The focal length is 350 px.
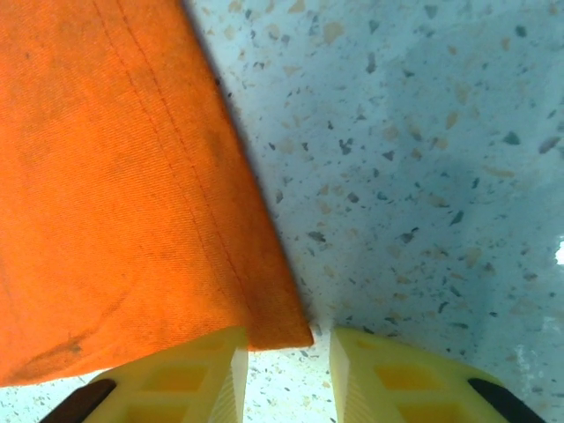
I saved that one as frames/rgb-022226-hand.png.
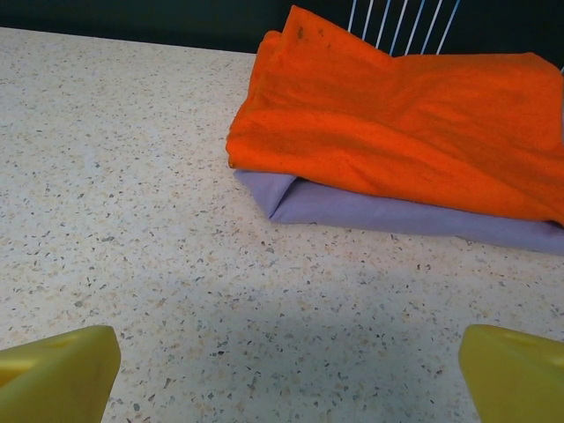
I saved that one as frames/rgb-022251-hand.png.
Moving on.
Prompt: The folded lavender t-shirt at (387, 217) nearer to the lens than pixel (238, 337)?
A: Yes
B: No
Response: B

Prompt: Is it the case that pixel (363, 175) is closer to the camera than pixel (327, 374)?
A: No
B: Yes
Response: A

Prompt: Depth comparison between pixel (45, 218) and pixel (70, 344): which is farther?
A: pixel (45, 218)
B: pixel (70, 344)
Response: A

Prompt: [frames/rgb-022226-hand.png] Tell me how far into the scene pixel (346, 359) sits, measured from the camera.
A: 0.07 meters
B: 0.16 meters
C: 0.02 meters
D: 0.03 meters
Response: A

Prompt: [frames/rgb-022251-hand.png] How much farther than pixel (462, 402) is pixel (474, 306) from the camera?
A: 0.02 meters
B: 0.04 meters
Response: B

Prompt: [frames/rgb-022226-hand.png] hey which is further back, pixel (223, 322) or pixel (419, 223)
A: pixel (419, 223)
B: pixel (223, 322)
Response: B

